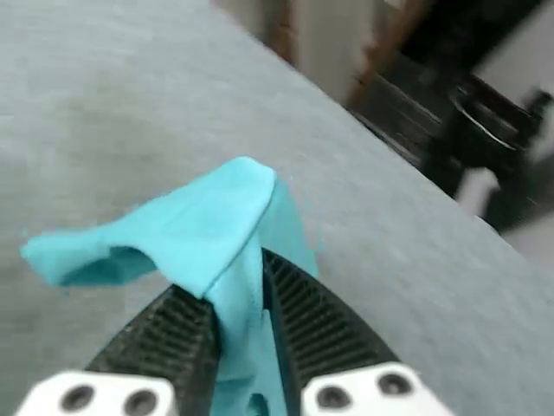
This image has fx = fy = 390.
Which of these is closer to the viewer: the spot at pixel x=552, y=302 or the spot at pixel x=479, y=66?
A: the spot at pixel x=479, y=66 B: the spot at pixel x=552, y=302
B: the spot at pixel x=552, y=302
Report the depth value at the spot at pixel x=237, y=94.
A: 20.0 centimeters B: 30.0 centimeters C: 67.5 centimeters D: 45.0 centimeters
D: 45.0 centimeters
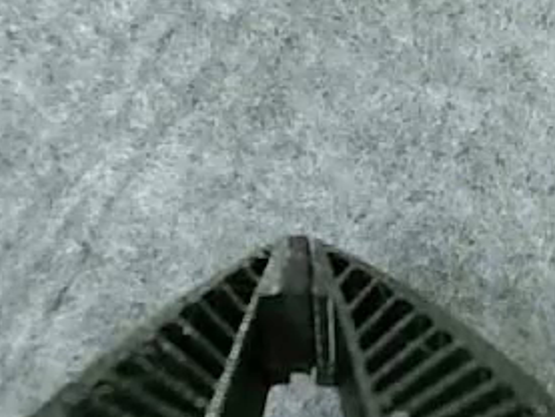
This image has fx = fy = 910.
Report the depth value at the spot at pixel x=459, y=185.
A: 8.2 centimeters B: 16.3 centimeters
B: 16.3 centimeters
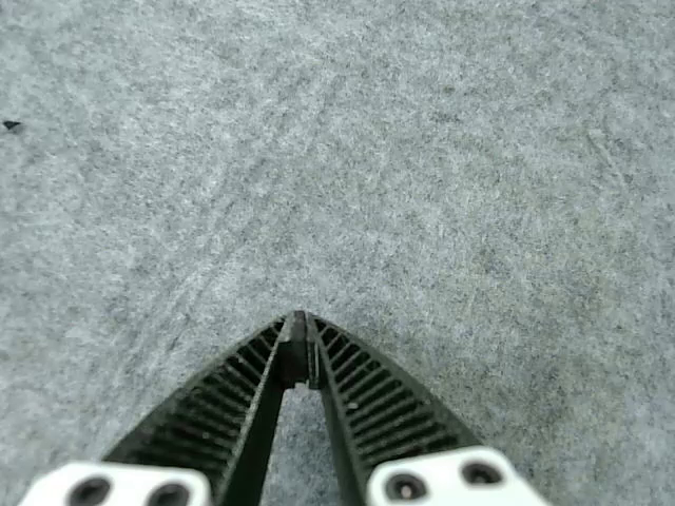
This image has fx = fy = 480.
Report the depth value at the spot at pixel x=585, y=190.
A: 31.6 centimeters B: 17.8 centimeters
B: 17.8 centimeters
